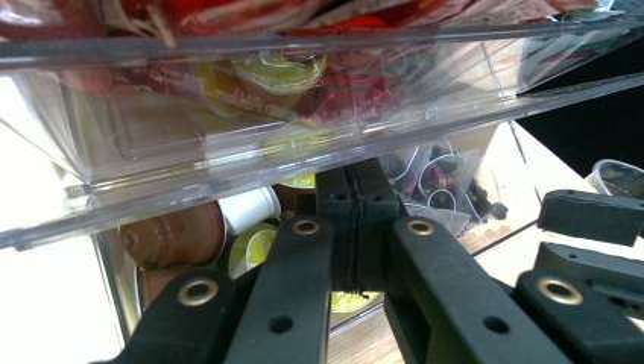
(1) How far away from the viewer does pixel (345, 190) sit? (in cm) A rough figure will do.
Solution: Pixel (345, 190) sits about 9 centimetres away.
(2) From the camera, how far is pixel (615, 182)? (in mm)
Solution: About 263 millimetres from the camera.
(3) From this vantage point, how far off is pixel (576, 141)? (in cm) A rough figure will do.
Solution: About 45 centimetres.
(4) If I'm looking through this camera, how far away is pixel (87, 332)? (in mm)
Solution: Estimated at 193 millimetres.
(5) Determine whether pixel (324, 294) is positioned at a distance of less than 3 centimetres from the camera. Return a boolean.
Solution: False
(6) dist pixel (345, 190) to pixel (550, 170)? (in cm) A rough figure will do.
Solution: Approximately 41 centimetres.
